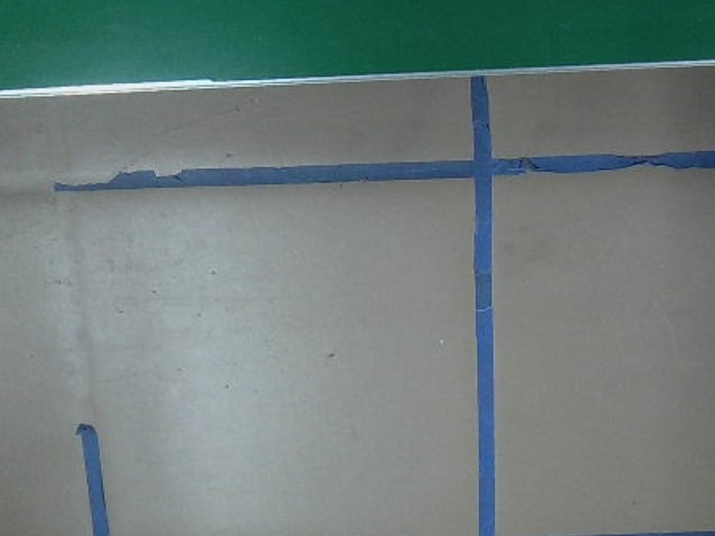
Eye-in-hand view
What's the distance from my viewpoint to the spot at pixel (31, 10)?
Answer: 37 cm
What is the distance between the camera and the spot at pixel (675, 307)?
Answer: 43 cm
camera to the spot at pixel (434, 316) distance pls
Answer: 44 cm
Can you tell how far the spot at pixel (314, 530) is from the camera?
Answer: 47 cm
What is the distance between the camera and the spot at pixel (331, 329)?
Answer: 45 cm
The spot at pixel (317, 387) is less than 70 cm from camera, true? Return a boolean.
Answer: true
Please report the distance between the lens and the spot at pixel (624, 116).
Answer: 41 cm
